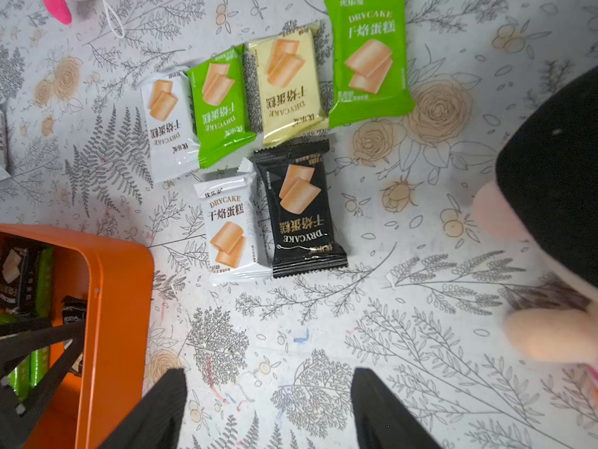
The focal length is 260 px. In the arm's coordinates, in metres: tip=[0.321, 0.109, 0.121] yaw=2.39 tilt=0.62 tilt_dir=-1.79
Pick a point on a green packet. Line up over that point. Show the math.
Green packet: pixel (370, 81)
Spot straight below the gripper: (318, 316)
Offset right in the picture ≈ 0.037 m
Offset up in the picture ≈ 0.145 m
Picture right, in the arm's axes = (cos(yaw), sin(yaw)) = (cos(2.39), sin(2.39)) = (-0.731, 0.683)
Picture up, in the arm's axes = (-sin(yaw), cos(yaw)) = (-0.683, -0.731)
Move = offset right · picture right + offset up · picture up = 0.037 · (-0.731, 0.683) + 0.145 · (-0.683, -0.731) = (-0.126, -0.081) m
Target = tip + move = (0.321, 0.109) + (-0.126, -0.081) = (0.195, 0.028) m
Length of the move = √((-0.126)² + (-0.081)²) = 0.150 m
Lined up before the move (within 0.02 m)? 0.150 ≥ 0.02, so no
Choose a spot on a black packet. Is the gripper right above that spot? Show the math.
Black packet: pixel (307, 249)
Spot straight below the gripper: (318, 316)
Offset right in the picture ≈ -0.006 m
Offset up in the picture ≈ 0.045 m
Picture right, in the arm's axes = (cos(yaw), sin(yaw)) = (cos(2.39), sin(2.39)) = (-0.731, 0.683)
Picture up, in the arm's axes = (-sin(yaw), cos(yaw)) = (-0.683, -0.731)
Move = offset right · picture right + offset up · picture up = -0.006 · (-0.731, 0.683) + 0.045 · (-0.683, -0.731) = (-0.026, -0.037) m
Target = tip + move = (0.321, 0.109) + (-0.026, -0.037) = (0.295, 0.072) m
Length of the move = √((-0.026)² + (-0.037)²) = 0.045 m
Lined up (within 0.02 m)? 0.045 ≥ 0.02, so no
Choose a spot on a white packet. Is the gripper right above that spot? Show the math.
White packet: pixel (166, 89)
Spot straight below the gripper: (318, 316)
Offset right in the picture ≈ -0.124 m
Offset up in the picture ≈ 0.170 m
Picture right, in the arm's axes = (cos(yaw), sin(yaw)) = (cos(2.39), sin(2.39)) = (-0.731, 0.683)
Picture up, in the arm's axes = (-sin(yaw), cos(yaw)) = (-0.683, -0.731)
Move = offset right · picture right + offset up · picture up = -0.124 · (-0.731, 0.683) + 0.170 · (-0.683, -0.731) = (-0.025, -0.209) m
Target = tip + move = (0.321, 0.109) + (-0.025, -0.209) = (0.296, -0.100) m
Length of the move = √((-0.025)² + (-0.209)²) = 0.210 m
Lined up (within 0.02 m)? 0.210 ≥ 0.02, so no
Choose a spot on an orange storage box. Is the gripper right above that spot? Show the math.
Orange storage box: pixel (103, 267)
Spot straight below the gripper: (318, 316)
Offset right in the picture ≈ -0.154 m
Offset up in the picture ≈ 0.031 m
Picture right, in the arm's axes = (cos(yaw), sin(yaw)) = (cos(2.39), sin(2.39)) = (-0.731, 0.683)
Picture up, in the arm's axes = (-sin(yaw), cos(yaw)) = (-0.683, -0.731)
Move = offset right · picture right + offset up · picture up = -0.154 · (-0.731, 0.683) + 0.031 · (-0.683, -0.731) = (0.091, -0.128) m
Target = tip + move = (0.321, 0.109) + (0.091, -0.128) = (0.412, -0.019) m
Length of the move = √(0.091² + (-0.128)²) = 0.157 m
Lined up (within 0.02 m)? 0.157 ≥ 0.02, so no
